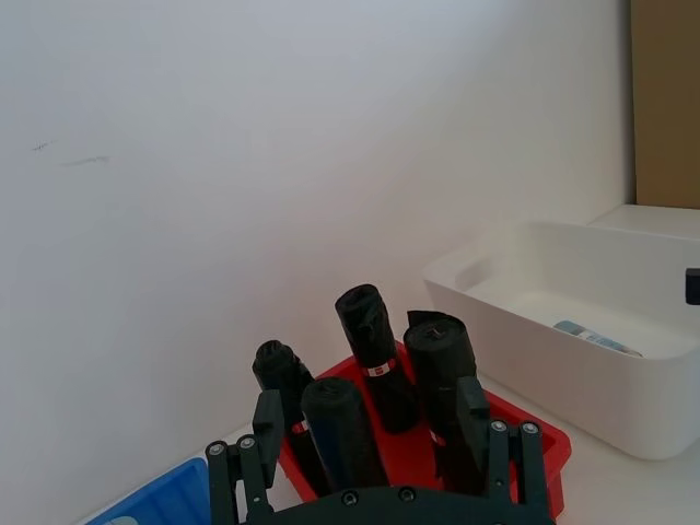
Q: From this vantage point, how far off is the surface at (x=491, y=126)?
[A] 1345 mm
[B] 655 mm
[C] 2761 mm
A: [B]
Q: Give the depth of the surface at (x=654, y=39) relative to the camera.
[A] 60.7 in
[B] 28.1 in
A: [B]
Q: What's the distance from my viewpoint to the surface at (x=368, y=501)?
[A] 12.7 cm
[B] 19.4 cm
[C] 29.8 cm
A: [A]
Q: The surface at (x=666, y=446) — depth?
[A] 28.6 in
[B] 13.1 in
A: [B]
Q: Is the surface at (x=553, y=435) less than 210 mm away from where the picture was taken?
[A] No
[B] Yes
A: [A]
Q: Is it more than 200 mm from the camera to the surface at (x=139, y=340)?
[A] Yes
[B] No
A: [A]
